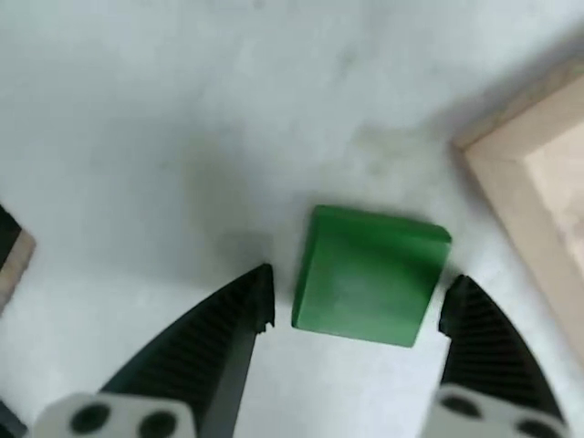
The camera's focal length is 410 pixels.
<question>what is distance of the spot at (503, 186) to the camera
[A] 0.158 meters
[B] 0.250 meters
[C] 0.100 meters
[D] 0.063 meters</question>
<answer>C</answer>
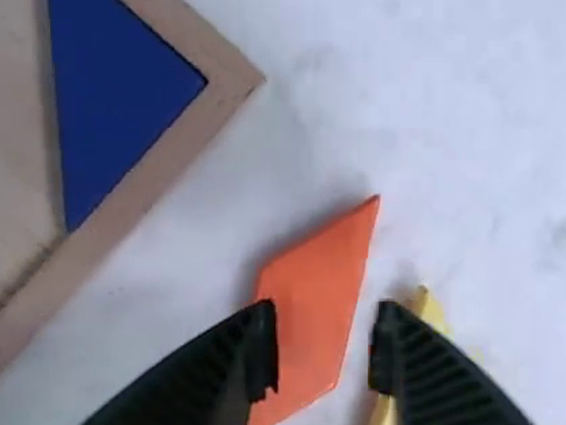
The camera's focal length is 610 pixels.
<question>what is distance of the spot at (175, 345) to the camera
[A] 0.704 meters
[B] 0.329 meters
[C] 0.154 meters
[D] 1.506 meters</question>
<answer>C</answer>
